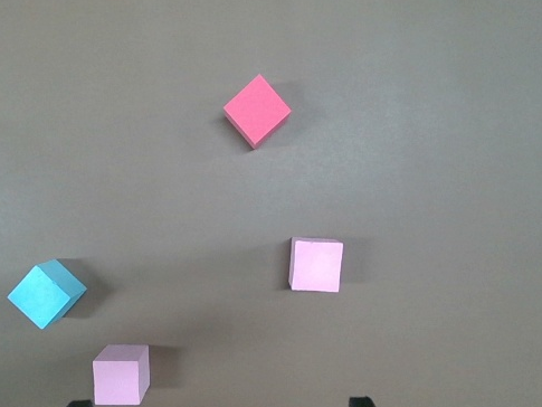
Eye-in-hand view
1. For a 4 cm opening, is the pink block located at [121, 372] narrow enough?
No
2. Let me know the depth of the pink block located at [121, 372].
55.4 cm
